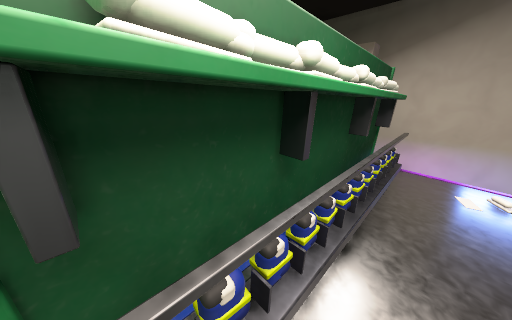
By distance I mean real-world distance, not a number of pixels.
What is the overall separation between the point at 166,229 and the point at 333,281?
0.673 metres

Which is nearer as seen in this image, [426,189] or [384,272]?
[384,272]

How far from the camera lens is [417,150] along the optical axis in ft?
9.060

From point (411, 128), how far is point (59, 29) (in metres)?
3.651

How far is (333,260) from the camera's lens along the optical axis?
80.6 cm

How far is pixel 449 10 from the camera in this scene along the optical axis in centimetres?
227.1

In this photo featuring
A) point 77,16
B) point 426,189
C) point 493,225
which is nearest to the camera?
point 77,16

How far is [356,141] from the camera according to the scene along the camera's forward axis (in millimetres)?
1783

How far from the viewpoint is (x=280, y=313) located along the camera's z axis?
21.75 inches

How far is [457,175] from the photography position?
251.5cm

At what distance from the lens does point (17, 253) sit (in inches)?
14.58

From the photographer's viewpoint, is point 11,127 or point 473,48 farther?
point 473,48

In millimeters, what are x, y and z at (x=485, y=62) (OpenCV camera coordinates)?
(2733, -1161, 2160)

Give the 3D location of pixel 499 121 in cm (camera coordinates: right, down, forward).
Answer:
(292.1, -46.2, 217.5)

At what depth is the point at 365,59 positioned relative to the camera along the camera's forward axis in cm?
140.1

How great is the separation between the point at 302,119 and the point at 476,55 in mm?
3043

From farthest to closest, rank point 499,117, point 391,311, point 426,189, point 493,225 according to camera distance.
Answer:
point 499,117 > point 426,189 > point 493,225 > point 391,311

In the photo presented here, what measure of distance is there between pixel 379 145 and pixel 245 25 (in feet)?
10.943

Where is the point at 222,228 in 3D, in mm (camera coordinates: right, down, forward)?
(-143, 292, 773)

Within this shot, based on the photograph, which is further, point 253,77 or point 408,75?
point 408,75

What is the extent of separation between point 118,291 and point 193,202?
319 mm

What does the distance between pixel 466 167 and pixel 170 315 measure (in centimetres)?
367.1

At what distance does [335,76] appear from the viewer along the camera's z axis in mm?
959
